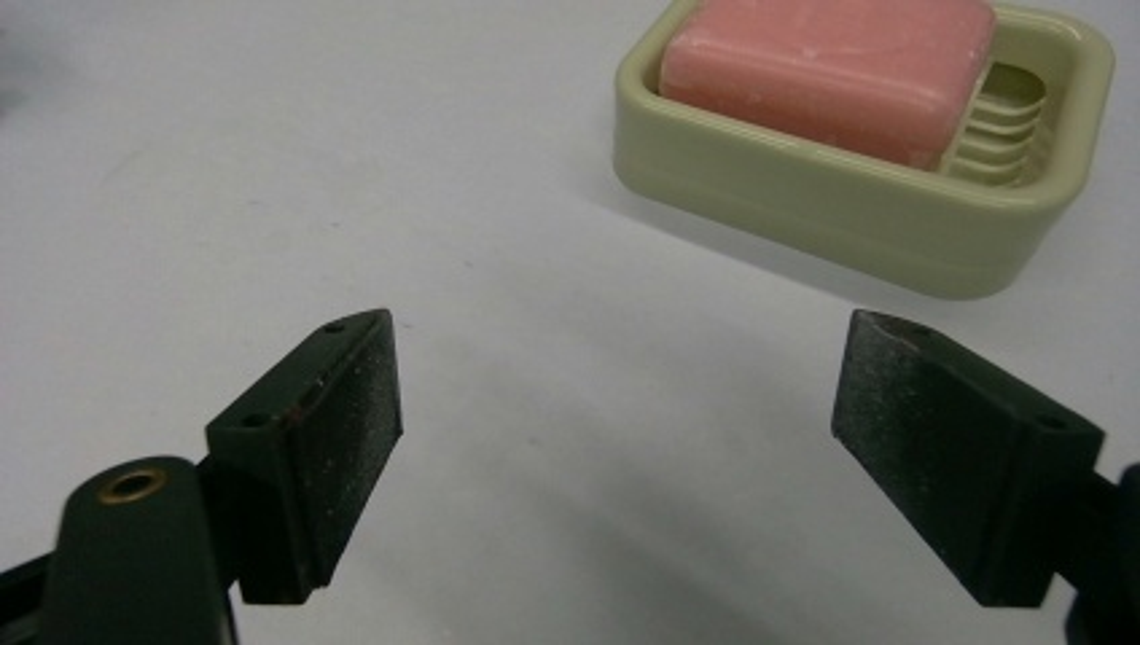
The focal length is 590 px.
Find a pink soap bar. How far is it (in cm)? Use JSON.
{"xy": [829, 63], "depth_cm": 14.7}
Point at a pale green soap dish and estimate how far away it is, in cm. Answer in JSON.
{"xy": [861, 202], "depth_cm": 14.9}
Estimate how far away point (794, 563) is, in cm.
12.7
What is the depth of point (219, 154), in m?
0.228
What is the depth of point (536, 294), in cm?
17.4
